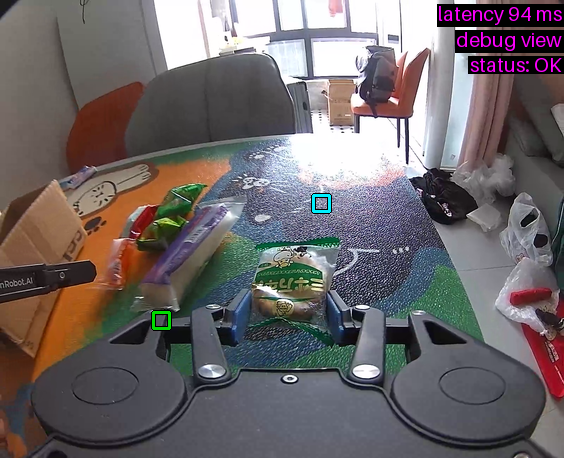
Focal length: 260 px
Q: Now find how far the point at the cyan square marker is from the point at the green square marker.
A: About 0.239 m, straight-line.
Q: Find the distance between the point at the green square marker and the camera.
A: It's about 0.081 m away.
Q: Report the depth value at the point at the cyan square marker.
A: I'd estimate 0.297 m.
